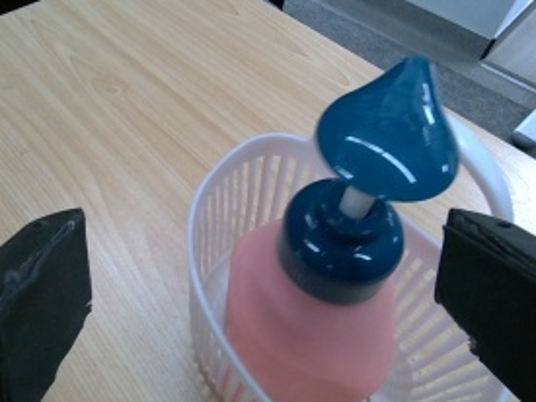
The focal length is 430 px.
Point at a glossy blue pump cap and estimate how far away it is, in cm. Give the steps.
Pixel: (384, 141)
Endpoints: (363, 89), (426, 198)
Apparent span = √((426 − 363)² + (198 − 89)²) = 126 px
Physical span ≈ 3.1 cm
Depth = focal length × physical span / apparent span = 430 × 3.1 / 126 = 10.6 cm
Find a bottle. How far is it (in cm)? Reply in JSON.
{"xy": [310, 297], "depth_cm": 13.5}
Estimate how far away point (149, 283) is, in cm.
25.7
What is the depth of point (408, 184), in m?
0.097
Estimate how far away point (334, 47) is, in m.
0.406
